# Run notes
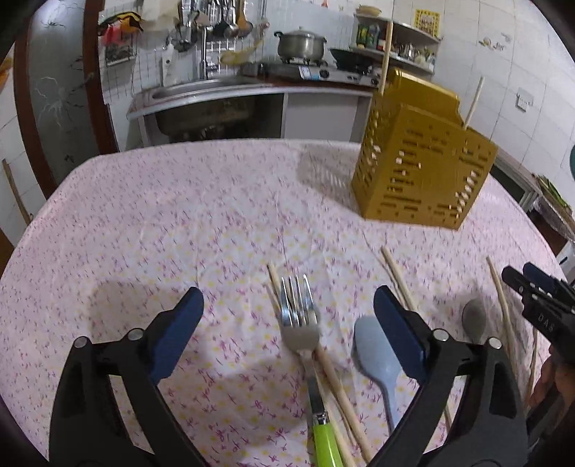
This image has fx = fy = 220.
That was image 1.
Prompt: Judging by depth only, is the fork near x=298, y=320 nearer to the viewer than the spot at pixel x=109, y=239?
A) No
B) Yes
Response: B

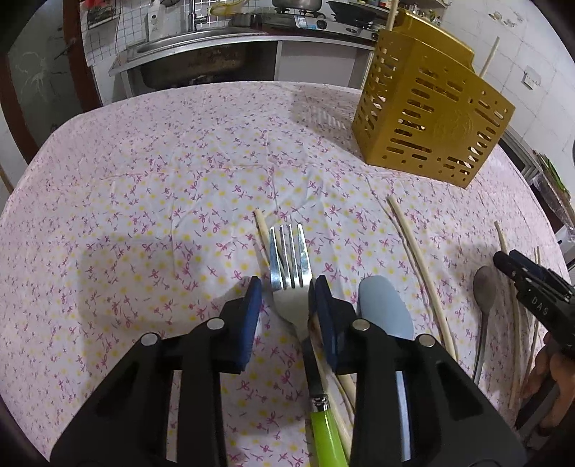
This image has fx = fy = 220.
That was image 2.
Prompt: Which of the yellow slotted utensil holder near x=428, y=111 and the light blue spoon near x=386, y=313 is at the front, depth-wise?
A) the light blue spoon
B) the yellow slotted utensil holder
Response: A

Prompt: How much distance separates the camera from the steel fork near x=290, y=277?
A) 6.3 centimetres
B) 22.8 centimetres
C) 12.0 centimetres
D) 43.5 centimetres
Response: C

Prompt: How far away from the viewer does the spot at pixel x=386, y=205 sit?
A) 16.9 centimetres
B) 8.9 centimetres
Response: A

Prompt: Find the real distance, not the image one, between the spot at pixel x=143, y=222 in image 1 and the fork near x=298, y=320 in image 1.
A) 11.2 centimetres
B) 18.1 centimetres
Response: B

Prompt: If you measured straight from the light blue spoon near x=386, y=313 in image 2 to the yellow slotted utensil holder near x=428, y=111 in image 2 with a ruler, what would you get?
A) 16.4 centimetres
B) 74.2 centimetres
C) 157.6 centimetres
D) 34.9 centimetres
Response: A

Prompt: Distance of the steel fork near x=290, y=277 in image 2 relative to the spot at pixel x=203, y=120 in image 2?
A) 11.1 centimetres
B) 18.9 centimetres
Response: B

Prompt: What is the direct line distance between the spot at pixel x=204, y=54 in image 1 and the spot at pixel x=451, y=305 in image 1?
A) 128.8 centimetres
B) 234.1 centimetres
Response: A

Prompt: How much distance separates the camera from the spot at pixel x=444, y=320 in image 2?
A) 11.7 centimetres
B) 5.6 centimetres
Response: A

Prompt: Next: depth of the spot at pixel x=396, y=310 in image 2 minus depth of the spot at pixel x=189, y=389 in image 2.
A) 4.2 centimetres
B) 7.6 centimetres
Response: B

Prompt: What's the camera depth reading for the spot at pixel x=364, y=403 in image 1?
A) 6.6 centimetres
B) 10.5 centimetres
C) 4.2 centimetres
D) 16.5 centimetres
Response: B

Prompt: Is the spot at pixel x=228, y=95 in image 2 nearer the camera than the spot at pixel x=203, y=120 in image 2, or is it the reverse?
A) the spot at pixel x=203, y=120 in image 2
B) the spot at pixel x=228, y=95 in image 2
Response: A

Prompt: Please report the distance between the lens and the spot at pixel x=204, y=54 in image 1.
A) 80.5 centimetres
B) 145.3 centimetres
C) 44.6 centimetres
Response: A

